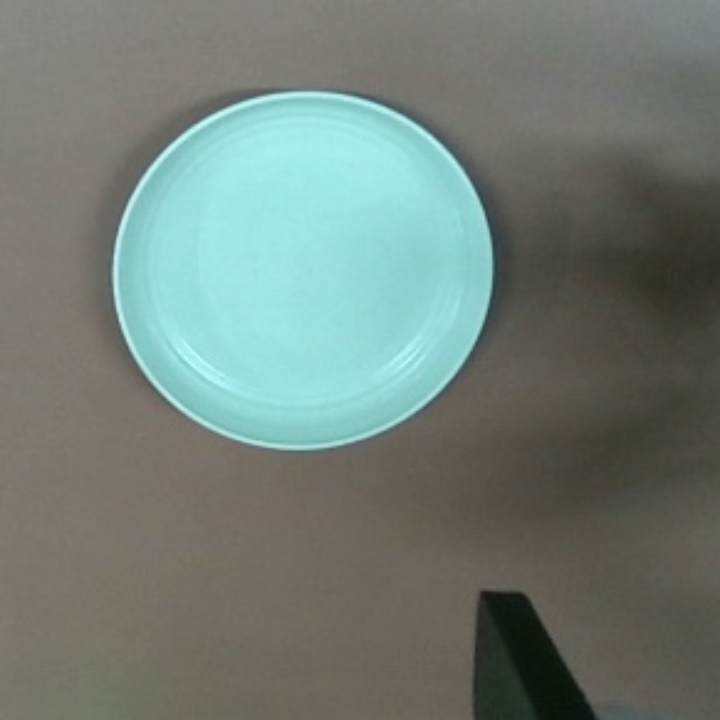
Q: Tell me if the pale mint-green plate would slide into a 31 centimeters opening without touching the sides. (Y/N)
A: Y
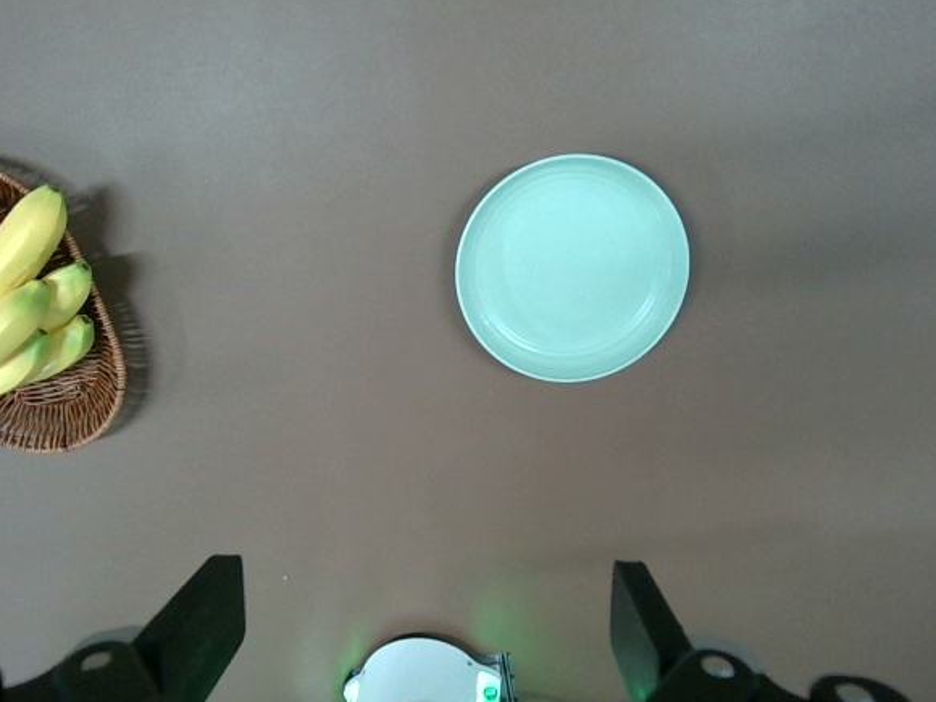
Q: Tell me if the mint-green plate would slide into a 40 centimeters opening without touching the sides. (Y/N)
A: Y
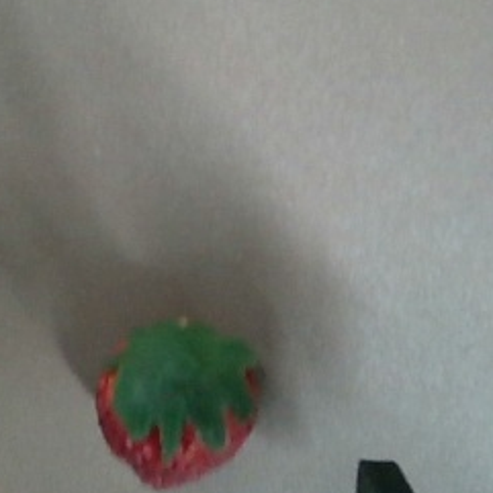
Q: Tell me if the small red strawberry would slide into a 1.5 centimeters opening without touching the sides. (Y/N)
A: N
